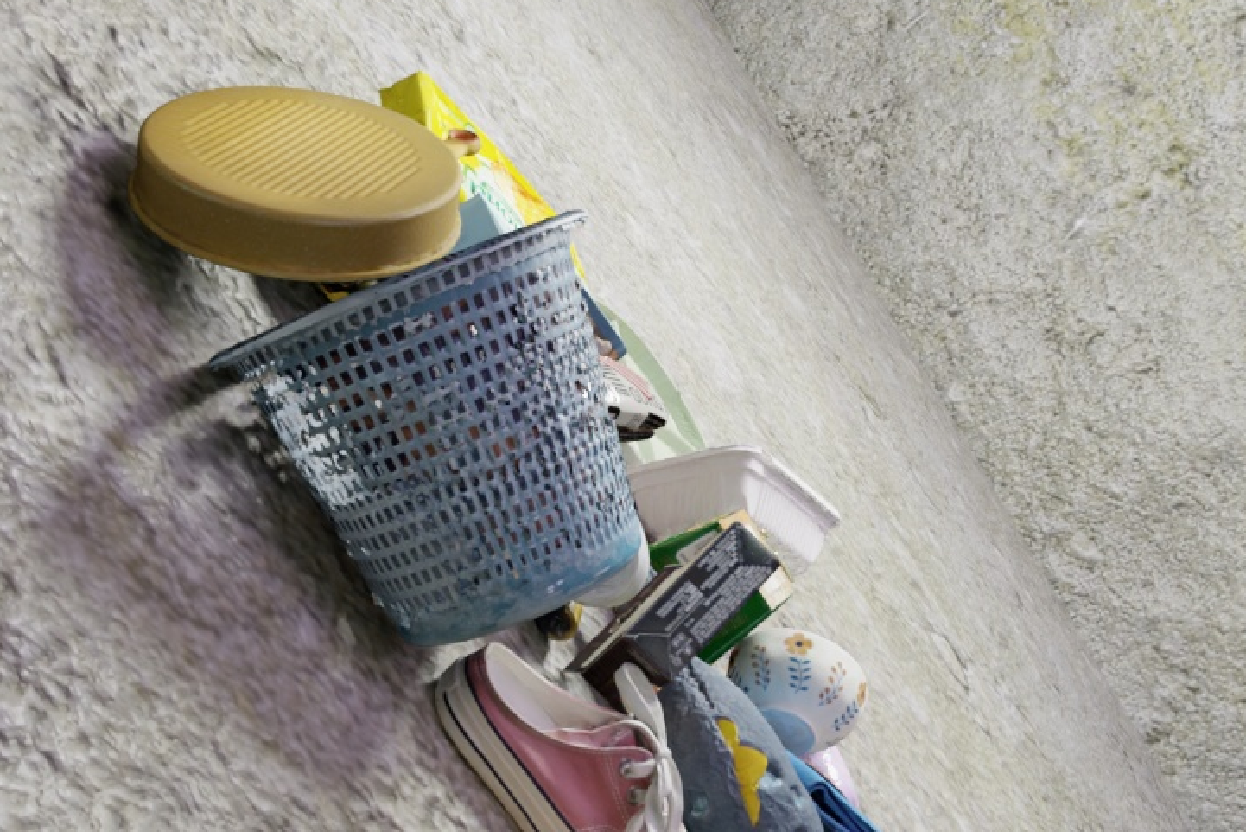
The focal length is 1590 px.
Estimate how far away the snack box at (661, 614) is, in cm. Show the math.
Edges: (598, 692), (758, 536)
True size ≈ 14.5 cm
Size in pixels = √((758 − 598)² + (692 − 536)²) = 223 px
Depth = focal length × true size / size in pixels = 1590 × 14.5 / 223 = 103.4 cm
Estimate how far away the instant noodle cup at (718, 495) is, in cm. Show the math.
Edges: (628, 472), (835, 527)
True size ≈ 18.2 cm
Size in pixels = √((835 − 628)² + (527 − 472)²) = 214 px
Depth = focal length × true size / size in pixels = 1590 × 18.2 / 214 = 135.2 cm
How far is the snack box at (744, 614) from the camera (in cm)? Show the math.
Edges: (671, 536), (729, 652)
True size ≈ 9.9 cm
Size in pixels = √((729 − 671)² + (652 − 536)²) = 130 px
Depth = focal length × true size / size in pixels = 1590 × 9.9 / 130 = 121.1 cm
